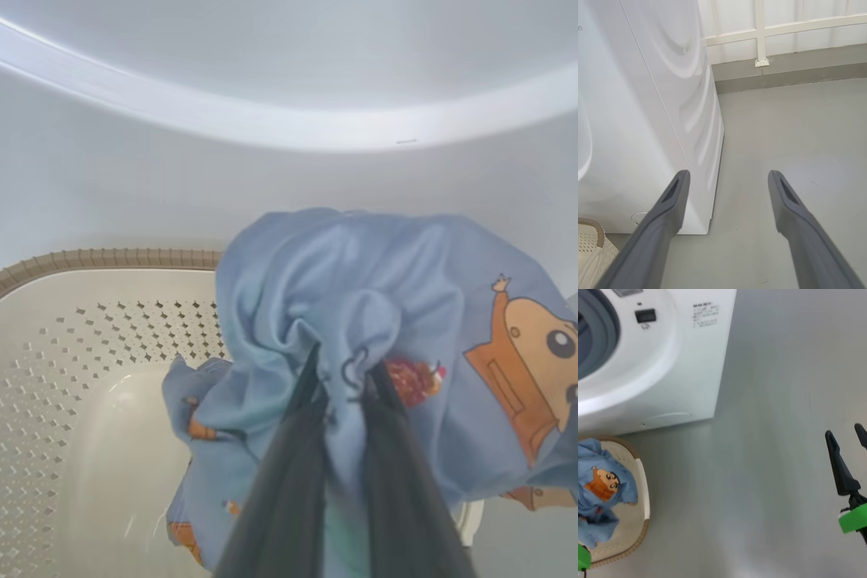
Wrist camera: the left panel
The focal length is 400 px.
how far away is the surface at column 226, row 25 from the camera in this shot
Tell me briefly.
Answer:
Maybe 165 mm.
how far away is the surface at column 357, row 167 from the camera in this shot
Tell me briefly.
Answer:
Maybe 210 mm.
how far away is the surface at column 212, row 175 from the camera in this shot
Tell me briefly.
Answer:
Maybe 222 mm.
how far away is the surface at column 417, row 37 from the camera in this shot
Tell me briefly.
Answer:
Maybe 160 mm.
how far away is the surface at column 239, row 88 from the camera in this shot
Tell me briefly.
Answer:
Maybe 188 mm.
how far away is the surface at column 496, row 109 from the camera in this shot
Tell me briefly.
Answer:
Maybe 176 mm.
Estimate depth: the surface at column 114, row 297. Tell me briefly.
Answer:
The depth is 283 mm.
